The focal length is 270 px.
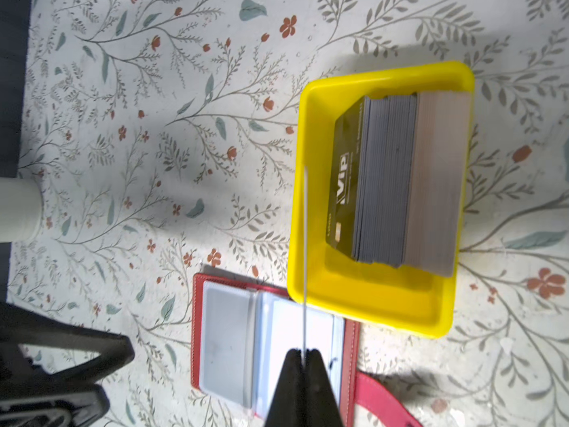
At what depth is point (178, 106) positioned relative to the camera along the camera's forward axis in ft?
0.95

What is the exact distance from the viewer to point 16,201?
42.5cm

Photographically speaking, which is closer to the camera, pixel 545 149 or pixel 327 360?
pixel 545 149

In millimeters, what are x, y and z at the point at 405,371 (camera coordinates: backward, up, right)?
(-175, -98, 81)

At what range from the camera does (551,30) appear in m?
0.14

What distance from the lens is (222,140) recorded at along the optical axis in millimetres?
260

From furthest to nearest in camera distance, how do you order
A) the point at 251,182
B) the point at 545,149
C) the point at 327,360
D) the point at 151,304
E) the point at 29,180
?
the point at 29,180 > the point at 151,304 > the point at 251,182 > the point at 327,360 > the point at 545,149

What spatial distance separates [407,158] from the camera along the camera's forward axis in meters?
0.13

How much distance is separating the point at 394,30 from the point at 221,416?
0.33 meters

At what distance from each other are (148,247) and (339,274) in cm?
22.3

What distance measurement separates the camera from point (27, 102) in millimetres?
476

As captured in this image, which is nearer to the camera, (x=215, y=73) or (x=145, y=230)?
(x=215, y=73)

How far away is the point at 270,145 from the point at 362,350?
0.17 m

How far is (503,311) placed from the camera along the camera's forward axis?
5.80 inches

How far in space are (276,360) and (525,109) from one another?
232 mm

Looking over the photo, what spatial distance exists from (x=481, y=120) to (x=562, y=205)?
0.06 metres

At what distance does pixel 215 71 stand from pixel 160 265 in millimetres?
193

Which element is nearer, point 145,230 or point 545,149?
point 545,149

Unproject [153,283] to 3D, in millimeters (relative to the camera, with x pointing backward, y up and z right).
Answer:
(-310, -70, -140)

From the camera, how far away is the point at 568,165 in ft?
0.43

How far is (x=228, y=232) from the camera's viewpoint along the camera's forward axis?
0.26 m

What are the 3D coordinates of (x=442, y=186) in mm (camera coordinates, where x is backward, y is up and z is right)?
(-125, 12, 77)

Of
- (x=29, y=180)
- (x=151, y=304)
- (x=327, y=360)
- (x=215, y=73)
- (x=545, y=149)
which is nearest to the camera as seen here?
(x=545, y=149)
